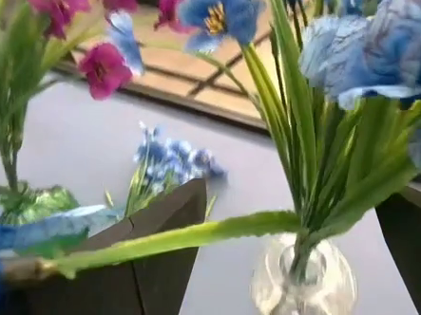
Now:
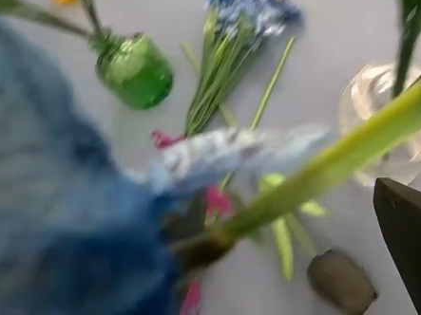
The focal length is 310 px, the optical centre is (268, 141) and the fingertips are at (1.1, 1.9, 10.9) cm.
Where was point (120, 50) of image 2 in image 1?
[33, 204]
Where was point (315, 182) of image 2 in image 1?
out of view
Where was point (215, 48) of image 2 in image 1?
[139, 203]
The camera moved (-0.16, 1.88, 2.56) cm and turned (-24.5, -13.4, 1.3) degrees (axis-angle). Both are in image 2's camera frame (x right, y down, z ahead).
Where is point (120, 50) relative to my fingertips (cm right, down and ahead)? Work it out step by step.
Same point in image 1: (33, 204)
Lens distortion: small, but the parallax is too slight for a reliable depth
Estimated depth: about 29.6 cm
Right of the camera: about -14.3 cm
Down from the camera: about -8.7 cm
Offset = (right, down, depth) - fingertips = (-14.3, -8.7, 29.6) - (1.1, 1.9, 10.9) = (-15.4, -10.6, 18.7) cm
Between the fingers? no
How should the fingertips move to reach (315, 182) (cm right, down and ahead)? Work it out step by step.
Same point in image 1: out of view, so can't triangulate
Estimated depth: about 10.6 cm
Right of the camera = (x - centre x) * depth / focal length = (315 - 268) * 10.6 / 310 = 1.6 cm
Down from the camera = (y - centre y) * depth / focal length = (182 - 141) * 10.6 / 310 = 1.4 cm
Offset = (right, down, depth) - fingertips = (1.6, 1.4, 10.6) - (1.1, 1.9, 10.9) = (0.5, -0.5, -0.3) cm
Between the fingers? yes
